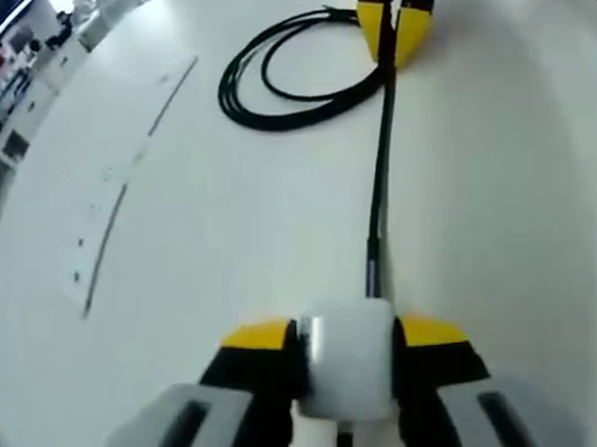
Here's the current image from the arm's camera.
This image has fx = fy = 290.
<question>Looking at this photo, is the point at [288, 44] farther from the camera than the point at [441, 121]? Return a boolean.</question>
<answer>true</answer>
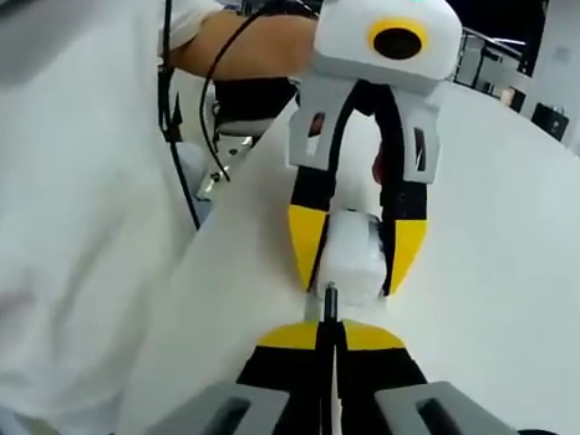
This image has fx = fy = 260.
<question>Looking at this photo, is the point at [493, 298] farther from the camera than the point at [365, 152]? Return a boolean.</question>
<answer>false</answer>
